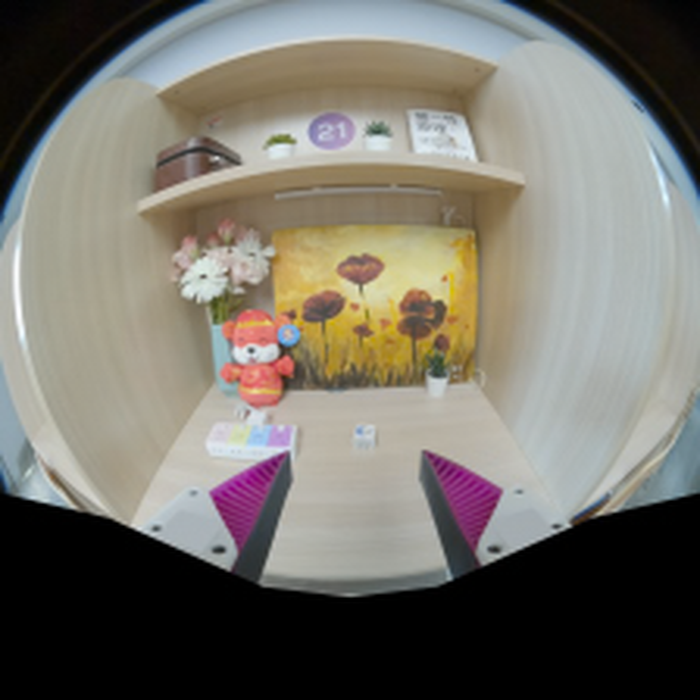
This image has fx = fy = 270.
Q1. For this image, determine the depth of the surface at 382,432. [centimeters] Spell it out.
A1. fifty-four centimetres

Q2. depth of the surface at 526,414
[centimeters] Spell it out.
A2. forty-four centimetres

Q3. I'm trying to figure out if the surface at 439,126 or the surface at 279,167 is closer to the camera. Which?
A3. the surface at 279,167

Q4. Measure the surface at 382,432 to the surface at 482,342, straight line. [centimeters] Spell it out.
A4. thirty-four centimetres

Q5. The surface at 373,398 is less than 30 centimetres from camera, true?
A5. no

